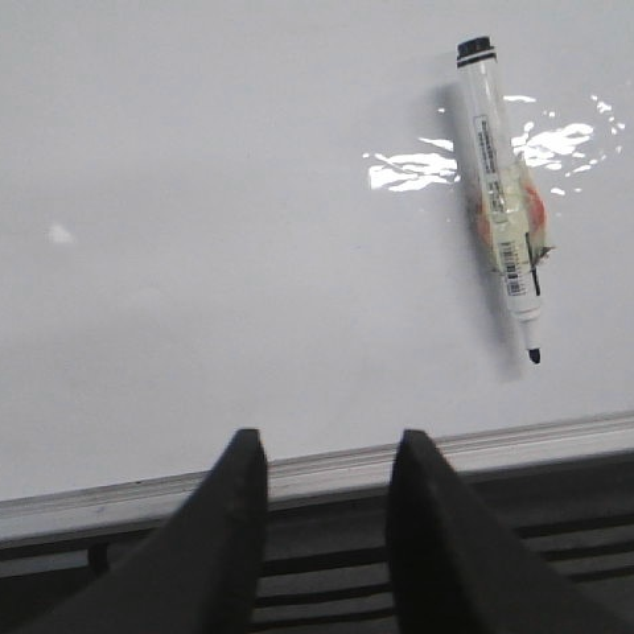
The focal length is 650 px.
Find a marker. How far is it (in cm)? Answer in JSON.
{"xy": [511, 218], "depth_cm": 26.8}
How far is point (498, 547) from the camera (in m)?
0.078
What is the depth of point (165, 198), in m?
0.286
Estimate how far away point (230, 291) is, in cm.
29.3
